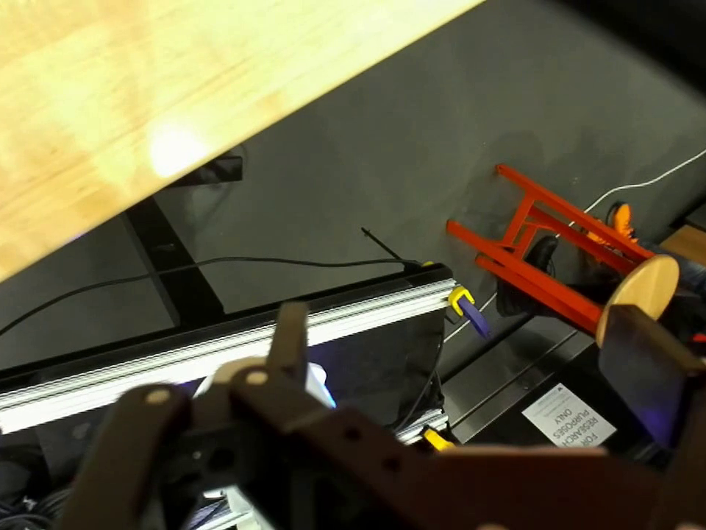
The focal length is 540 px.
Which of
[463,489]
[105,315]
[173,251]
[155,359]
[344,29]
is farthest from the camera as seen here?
[105,315]

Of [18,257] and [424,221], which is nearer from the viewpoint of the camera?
[18,257]

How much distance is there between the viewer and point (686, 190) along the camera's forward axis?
164.85 inches

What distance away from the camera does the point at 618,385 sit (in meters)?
0.15

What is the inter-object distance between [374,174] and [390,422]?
50.74 inches

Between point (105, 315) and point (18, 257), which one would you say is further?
point (105, 315)

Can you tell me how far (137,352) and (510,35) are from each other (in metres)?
1.97

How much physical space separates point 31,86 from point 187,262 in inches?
27.03

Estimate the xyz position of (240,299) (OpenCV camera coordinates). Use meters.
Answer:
(-0.397, 0.123, 1.904)

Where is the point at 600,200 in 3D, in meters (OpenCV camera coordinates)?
(1.485, -0.387, 3.225)

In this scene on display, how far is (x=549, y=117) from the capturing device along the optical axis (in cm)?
248.2

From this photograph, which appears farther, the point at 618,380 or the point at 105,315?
the point at 105,315

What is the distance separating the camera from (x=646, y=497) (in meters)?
0.08

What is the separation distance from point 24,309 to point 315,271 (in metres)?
0.97

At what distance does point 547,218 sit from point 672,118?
1.31 metres

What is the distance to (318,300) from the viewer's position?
72.1 cm

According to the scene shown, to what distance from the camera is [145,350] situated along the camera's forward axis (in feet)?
1.95

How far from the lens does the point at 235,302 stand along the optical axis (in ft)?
6.23

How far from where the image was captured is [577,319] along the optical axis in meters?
2.19

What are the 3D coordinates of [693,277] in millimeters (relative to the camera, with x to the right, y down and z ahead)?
(2365, 89, 3723)

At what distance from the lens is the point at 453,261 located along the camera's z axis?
2595 mm

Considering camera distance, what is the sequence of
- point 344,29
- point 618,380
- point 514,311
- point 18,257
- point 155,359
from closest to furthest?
point 618,380 → point 18,257 → point 344,29 → point 155,359 → point 514,311

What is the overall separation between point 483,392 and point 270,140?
8.162 feet
